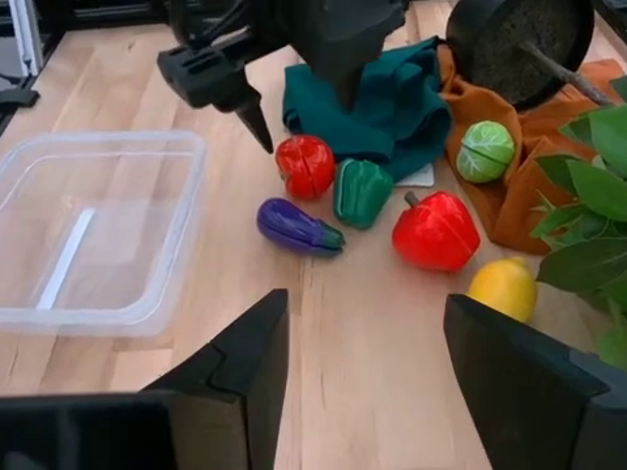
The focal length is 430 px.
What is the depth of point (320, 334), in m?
0.307
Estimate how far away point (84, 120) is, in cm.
47.8
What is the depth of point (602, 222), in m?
0.196
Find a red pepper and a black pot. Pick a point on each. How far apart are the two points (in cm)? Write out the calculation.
Red pepper: pixel (435, 231), depth ≈ 30.4 cm
Black pot: pixel (524, 33), depth ≈ 39.7 cm
Offset in the image plane ≈ 21.8 cm
Depth offset = 39.7 - 30.4 = 9.3 cm
Distance = √(offset in the image plane² + depth offset²) = √(21.8² + 9.3²) = 23.7 cm
